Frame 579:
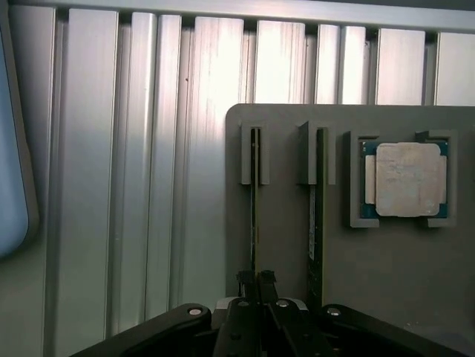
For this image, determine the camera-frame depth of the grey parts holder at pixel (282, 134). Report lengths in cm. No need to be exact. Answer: 18 centimetres
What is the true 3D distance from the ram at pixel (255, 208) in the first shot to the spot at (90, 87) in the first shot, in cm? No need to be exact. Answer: 13 centimetres
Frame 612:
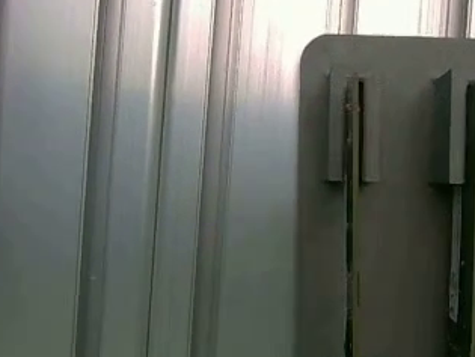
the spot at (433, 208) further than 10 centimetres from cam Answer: Yes
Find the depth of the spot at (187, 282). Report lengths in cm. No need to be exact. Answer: 21 centimetres
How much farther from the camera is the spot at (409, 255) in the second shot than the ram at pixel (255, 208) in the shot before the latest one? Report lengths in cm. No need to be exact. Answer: 3 centimetres
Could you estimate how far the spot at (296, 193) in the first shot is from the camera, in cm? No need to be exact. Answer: 18 centimetres
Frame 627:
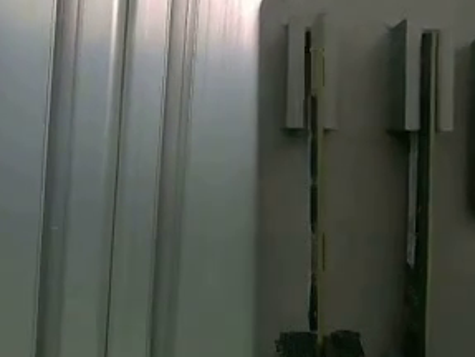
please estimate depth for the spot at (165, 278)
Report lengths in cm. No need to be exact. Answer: 23 centimetres
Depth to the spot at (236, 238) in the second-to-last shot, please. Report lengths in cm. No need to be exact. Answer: 21 centimetres
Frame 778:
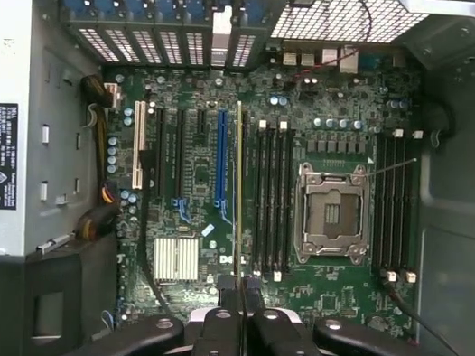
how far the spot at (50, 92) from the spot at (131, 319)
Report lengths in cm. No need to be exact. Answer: 24 centimetres
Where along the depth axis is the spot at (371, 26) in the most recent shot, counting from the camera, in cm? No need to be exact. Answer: 29 centimetres
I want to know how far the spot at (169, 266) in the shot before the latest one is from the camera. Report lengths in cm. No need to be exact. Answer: 23 centimetres
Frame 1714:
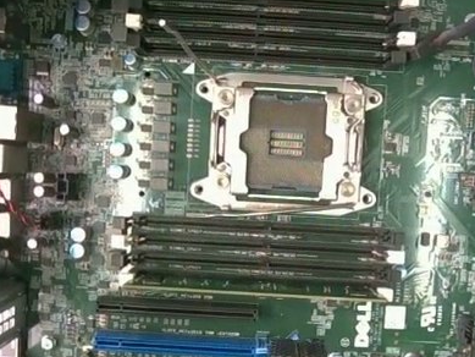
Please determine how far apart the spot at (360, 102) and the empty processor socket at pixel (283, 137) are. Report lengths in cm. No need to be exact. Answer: 5 centimetres
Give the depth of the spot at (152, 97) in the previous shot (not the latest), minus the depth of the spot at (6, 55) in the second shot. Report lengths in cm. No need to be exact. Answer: 14 centimetres
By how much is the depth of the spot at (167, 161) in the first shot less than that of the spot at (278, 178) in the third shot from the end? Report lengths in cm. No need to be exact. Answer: 4 centimetres
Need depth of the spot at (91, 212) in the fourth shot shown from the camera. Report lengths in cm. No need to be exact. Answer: 29 centimetres
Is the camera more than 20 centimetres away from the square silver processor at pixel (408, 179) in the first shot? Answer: No
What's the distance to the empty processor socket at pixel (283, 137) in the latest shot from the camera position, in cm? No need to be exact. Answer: 27 centimetres
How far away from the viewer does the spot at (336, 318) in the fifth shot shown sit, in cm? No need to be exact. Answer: 27 centimetres
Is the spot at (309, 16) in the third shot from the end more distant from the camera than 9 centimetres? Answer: Yes
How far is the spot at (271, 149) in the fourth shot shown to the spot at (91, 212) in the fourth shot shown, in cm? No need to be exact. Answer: 18 centimetres
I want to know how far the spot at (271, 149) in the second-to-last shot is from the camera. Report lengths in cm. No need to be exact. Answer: 36 centimetres
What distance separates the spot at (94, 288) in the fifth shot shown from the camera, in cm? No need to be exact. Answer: 28 centimetres
